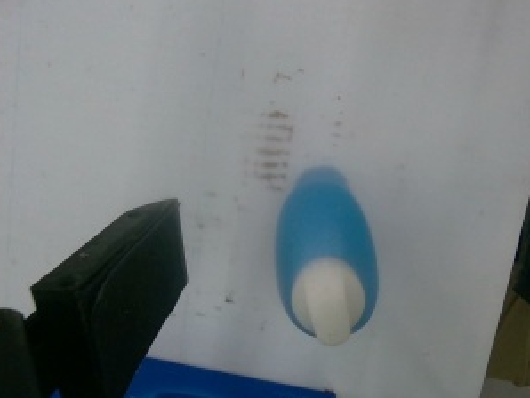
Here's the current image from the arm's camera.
The true width of the white cap at column 328, row 306 is 1.3 in.
In camera coordinates, the white cap at column 328, row 306 has a depth of 6.5 in.
